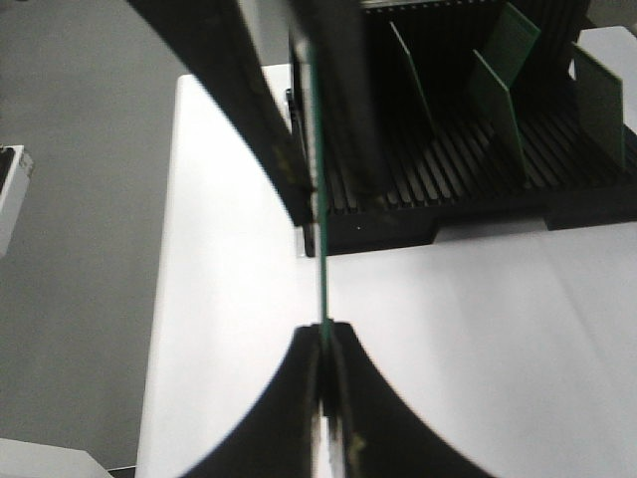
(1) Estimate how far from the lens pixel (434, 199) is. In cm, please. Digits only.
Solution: 33.6
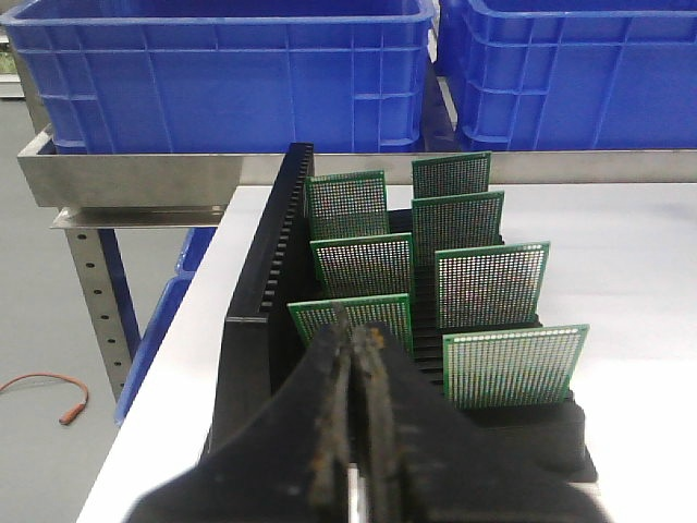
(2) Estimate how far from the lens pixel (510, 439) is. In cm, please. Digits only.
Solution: 27.2
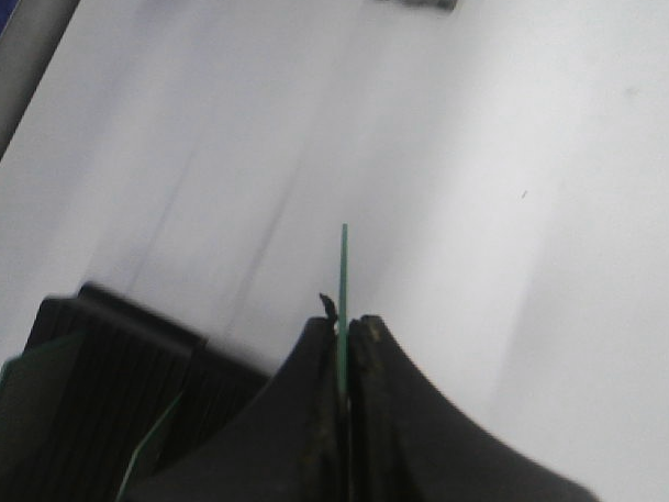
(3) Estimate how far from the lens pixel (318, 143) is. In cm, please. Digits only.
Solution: 32.2
